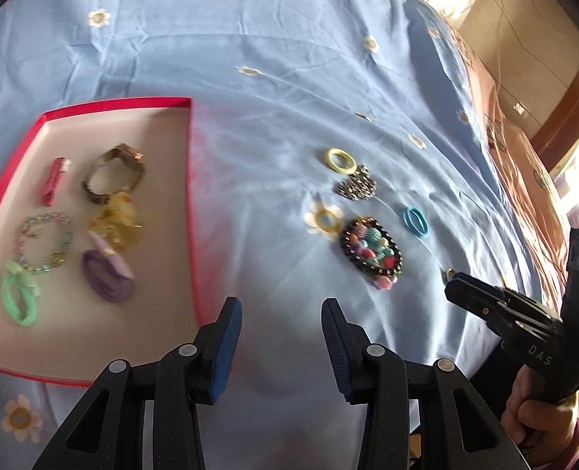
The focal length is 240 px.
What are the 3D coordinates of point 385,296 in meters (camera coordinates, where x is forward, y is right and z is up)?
(0.189, 0.081, -0.051)

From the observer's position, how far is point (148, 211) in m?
0.17

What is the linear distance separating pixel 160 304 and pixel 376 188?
255 millimetres

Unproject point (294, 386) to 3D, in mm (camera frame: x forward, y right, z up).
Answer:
(129, 4, -93)

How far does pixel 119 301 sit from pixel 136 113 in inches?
8.77

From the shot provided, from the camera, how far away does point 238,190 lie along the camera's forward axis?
8.43 inches

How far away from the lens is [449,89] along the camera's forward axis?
48.2cm

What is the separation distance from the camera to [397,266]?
21.0 cm

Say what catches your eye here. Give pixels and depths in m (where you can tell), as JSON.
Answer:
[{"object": "green band", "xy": [17, 297]}, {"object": "wooden floor", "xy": [521, 34]}, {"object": "watch", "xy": [112, 174], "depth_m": 0.179}, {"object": "pink clip", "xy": [51, 178]}, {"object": "pink cover", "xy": [529, 188]}, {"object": "red-rimmed box", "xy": [164, 205], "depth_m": 0.181}]

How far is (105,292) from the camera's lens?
0.420ft

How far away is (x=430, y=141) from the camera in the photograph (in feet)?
1.52

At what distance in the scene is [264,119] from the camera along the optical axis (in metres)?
0.28

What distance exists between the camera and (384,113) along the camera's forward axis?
1.411 feet

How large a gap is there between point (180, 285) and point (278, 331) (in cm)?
7.3

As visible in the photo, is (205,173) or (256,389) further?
(205,173)

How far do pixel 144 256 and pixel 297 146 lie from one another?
20.2 cm

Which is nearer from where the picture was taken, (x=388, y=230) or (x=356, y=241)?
(x=356, y=241)

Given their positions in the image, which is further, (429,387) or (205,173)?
(205,173)
